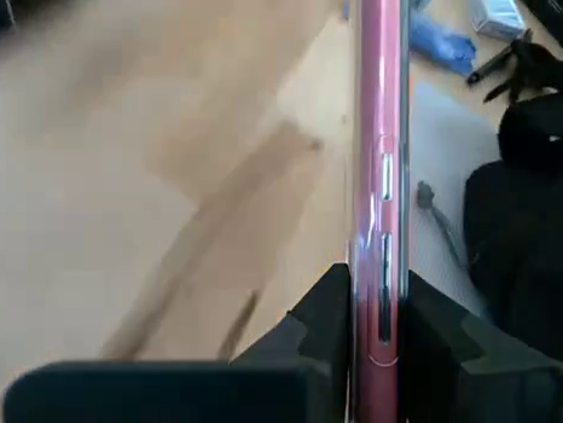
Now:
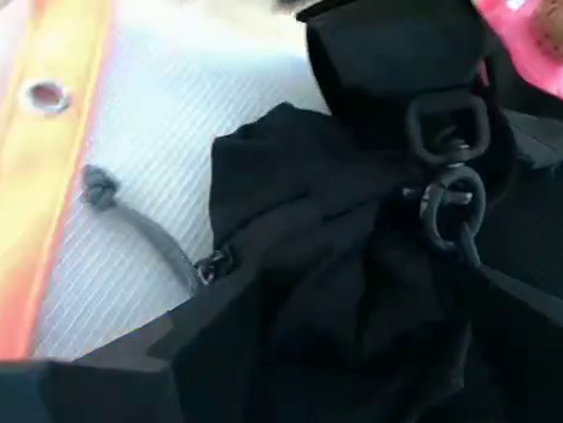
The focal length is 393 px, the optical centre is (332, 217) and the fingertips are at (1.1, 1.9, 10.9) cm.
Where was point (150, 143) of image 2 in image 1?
[433, 174]
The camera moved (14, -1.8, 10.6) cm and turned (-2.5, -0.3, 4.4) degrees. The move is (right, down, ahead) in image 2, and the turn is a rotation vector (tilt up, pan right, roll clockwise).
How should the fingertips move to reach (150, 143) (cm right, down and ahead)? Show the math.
Same point in image 1: (433, 174)
Lens distortion: small
Corrected for the turn = (433, 174) rotated by (2.5, 0.3, -4.4) degrees = (432, 149)
Parallax in x = 432 - 150 = 282 px
Pixels from centre = 432 - 332 = 100 px
Depth = (focal length * move right - pixels from centre * move ahead) / parallax = (393 * 14 - 100 * 10.6) / 282 = (5502 - 1060) / 282 = 4442 / 282 = 15.8 cm
Right of the camera = (x - centre x) * depth / focal length = (150 - 332) * 15.8 / 393 = -7.3 cm
Down from the camera = (y - centre y) * depth / focal length = (143 - 217) * 15.8 / 393 = -3.0 cm
Offset = (right, down, depth) - fingertips = (-7.3, -3.0, 15.8) - (1.1, 1.9, 10.9) = (-8.4, -4.9, 4.9) cm
Between the fingers? no
